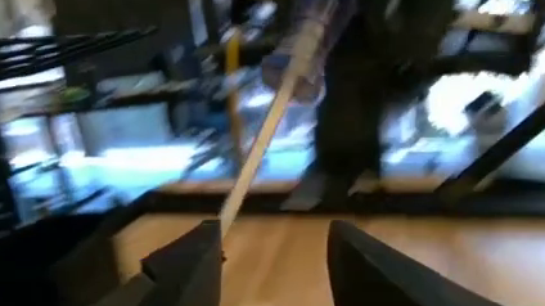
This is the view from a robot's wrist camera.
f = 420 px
### For this image, determine the depth of the spot at pixel (x=528, y=45). Give it in millimetres.
about 235 mm

### the camera and the spot at pixel (x=71, y=293) more than 400 mm apart? Write 1 for yes and 0 for no.
0

### What's the depth of the spot at pixel (x=516, y=48) in this frame, in millimetres?
about 238 mm

### Say which is nearer to the lens: the spot at pixel (x=243, y=259) or the spot at pixel (x=410, y=55).
the spot at pixel (x=410, y=55)

